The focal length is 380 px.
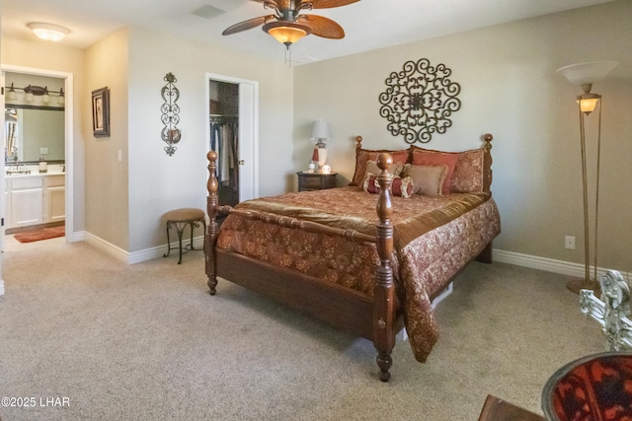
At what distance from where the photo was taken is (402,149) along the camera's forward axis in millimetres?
4430

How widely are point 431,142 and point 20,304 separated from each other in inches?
158

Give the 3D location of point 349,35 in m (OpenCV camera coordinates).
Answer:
(0.35, -1.85, 4.00)

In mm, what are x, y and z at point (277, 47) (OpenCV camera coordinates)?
(-456, -1953, 4566)

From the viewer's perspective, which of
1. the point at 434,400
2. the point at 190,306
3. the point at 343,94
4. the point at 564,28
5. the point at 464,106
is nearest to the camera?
the point at 434,400

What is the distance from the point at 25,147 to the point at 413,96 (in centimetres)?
547

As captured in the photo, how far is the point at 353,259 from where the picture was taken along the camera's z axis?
7.09ft

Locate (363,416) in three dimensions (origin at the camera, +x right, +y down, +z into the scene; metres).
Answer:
(0.21, 0.91, 1.68)

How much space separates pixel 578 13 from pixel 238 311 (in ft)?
12.3

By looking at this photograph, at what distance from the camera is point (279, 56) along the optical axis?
16.5 feet

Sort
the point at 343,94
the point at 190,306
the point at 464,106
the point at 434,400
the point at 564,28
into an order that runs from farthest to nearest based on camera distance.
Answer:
the point at 343,94 → the point at 464,106 → the point at 564,28 → the point at 190,306 → the point at 434,400

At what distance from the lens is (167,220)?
3883mm

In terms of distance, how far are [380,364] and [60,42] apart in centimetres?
475

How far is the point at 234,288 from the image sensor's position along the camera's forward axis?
3188mm

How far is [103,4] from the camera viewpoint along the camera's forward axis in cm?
318

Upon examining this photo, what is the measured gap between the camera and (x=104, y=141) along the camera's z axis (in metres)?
4.21

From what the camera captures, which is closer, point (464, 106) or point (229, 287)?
point (229, 287)

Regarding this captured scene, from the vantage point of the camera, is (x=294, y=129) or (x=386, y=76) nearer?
(x=386, y=76)

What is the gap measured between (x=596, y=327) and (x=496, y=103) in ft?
7.34

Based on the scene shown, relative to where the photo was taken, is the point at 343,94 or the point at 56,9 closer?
the point at 56,9

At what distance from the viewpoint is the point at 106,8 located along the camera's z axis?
3.26 metres

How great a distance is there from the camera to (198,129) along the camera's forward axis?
4.35 metres

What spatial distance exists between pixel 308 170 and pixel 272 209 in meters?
2.64
